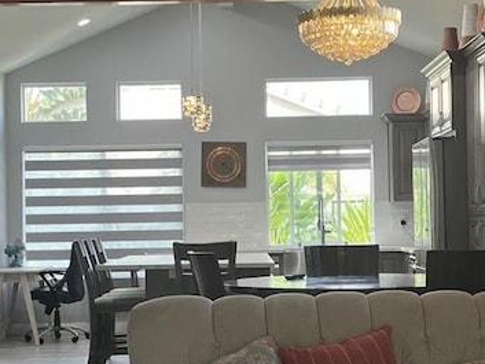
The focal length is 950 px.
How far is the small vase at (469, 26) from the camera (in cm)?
775.8
